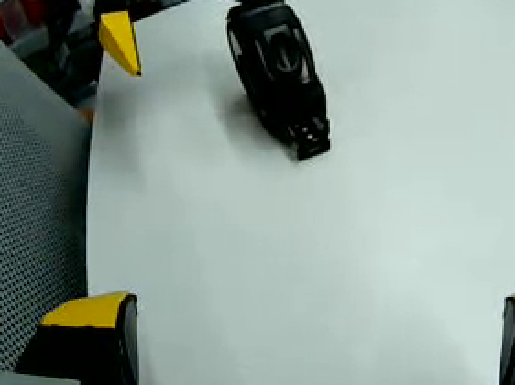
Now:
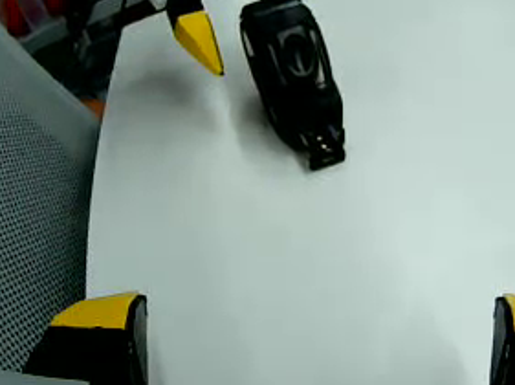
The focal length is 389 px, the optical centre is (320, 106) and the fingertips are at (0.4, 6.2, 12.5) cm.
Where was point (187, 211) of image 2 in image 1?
[180, 205]
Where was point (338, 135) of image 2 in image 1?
[323, 126]
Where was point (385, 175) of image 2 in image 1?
[369, 168]
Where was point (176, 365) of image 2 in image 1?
[167, 364]
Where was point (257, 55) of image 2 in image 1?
[244, 53]
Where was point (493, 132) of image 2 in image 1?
[471, 123]
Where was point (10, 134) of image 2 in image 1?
[3, 137]
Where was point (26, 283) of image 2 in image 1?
[25, 282]
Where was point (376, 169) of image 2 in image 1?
[361, 163]
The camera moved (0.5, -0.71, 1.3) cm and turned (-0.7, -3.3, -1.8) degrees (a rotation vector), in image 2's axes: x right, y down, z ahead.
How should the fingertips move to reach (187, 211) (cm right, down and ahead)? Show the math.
In image 1: (180, 205)
Lens distortion: significant, but it mostly cancels in the depth
Corrected for the turn = (180, 205) rotated by (0.7, 3.3, 1.8) degrees = (202, 194)
Shift in y = 194 - 211 = -17 px
Pixels from centre = 194 - 106 = 88 px
Depth = (focal length * move down - pixels from centre * move ahead) / shift = (389 * (-0.71) - 88 * 1.3) / (-17) = (-276.19 - 114.4) / (-17) = -390.59 / (-17) = 23.0 cm
Right of the camera: about -8.3 cm
Down from the camera: about 6.6 cm
Offset = (right, down, depth) - fingertips = (-8.3, 6.6, 23.0) - (0.4, 6.2, 12.5) = (-8.7, 0.4, 10.5) cm
Would closing now pinch that exact spot? no
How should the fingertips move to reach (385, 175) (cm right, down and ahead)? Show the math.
In image 1: (369, 168)
Lens distortion: small
Corrected for the turn = (369, 168) rotated by (0.7, 3.3, 1.8) degrees = (390, 166)
Shift in y = 166 - 175 = -9 px, too small to triangulate
Depth by eye: about 22.8 cm
Right of the camera = (x - centre x) * depth / focal length = (385 - 320) * 22.8 / 389 = 3.8 cm
Down from the camera = (y - centre y) * depth / focal length = (175 - 106) * 22.8 / 389 = 4.0 cm
Offset = (right, down, depth) - fingertips = (3.8, 4.0, 22.8) - (0.4, 6.2, 12.5) = (3.4, -2.2, 10.3) cm
Would closing now pinch that exact spot? no
